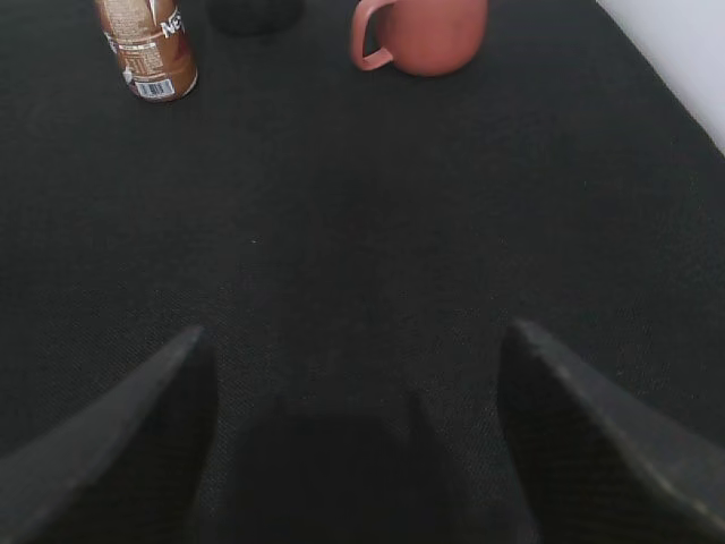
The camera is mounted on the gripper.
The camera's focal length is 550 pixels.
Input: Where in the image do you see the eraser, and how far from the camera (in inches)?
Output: Eraser not visible
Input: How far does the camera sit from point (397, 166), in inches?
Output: 14.1 in
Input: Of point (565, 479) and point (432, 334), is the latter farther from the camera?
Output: Yes
